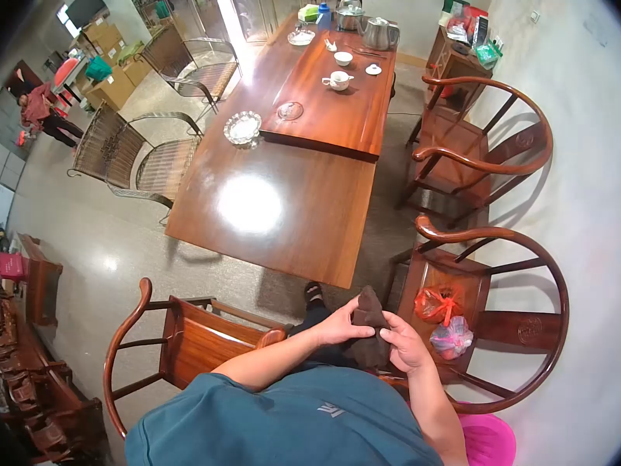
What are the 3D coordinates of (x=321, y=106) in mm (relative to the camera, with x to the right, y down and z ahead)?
(40, -504, 859)

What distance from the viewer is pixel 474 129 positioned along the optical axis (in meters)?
1.218

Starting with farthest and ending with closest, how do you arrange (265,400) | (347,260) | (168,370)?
(168,370) > (347,260) > (265,400)

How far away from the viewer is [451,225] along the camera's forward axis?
1.488 meters

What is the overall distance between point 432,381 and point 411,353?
0.264 ft

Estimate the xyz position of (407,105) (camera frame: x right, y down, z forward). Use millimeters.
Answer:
(894, -1204, 1882)

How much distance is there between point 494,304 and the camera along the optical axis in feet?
2.902

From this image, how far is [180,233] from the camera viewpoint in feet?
2.640

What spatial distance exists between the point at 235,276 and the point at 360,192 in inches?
42.54

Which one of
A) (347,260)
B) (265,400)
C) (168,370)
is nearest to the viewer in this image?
(265,400)

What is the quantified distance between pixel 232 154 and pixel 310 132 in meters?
0.318

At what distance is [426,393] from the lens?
1.083 ft

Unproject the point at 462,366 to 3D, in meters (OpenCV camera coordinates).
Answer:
(0.729, 0.647, 0.854)

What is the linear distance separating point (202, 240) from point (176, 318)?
0.514 m

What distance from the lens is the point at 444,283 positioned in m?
0.947

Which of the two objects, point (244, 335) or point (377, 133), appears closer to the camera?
point (377, 133)

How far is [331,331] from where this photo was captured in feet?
1.458

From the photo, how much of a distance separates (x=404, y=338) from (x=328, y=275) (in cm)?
38.7

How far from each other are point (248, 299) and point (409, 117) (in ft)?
6.610

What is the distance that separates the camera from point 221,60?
2328 mm

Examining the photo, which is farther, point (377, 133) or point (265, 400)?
point (377, 133)

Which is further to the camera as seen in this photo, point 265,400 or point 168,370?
point 168,370

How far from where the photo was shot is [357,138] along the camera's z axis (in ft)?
2.599
